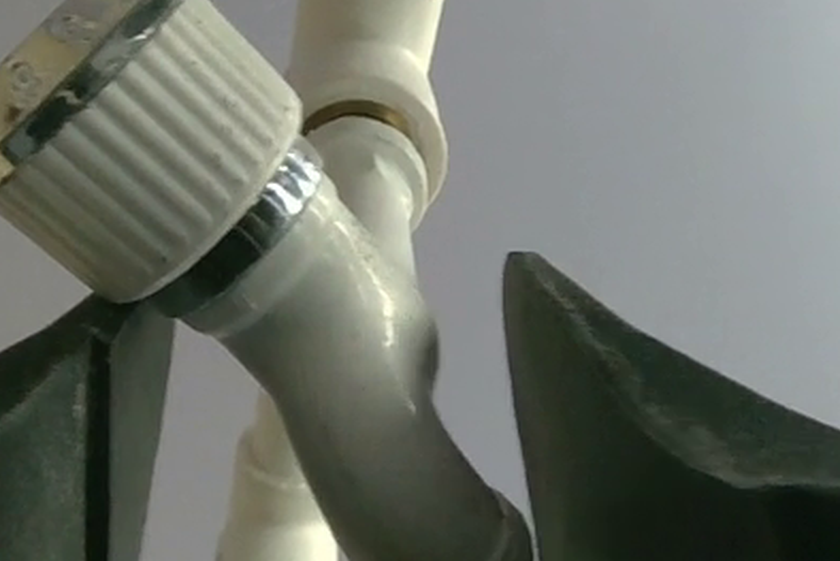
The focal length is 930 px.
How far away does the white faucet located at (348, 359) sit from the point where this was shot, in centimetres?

11.8

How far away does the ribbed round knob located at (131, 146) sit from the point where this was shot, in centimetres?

10.5

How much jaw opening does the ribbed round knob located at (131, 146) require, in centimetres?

3.6

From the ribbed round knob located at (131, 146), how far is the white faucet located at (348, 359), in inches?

1.5

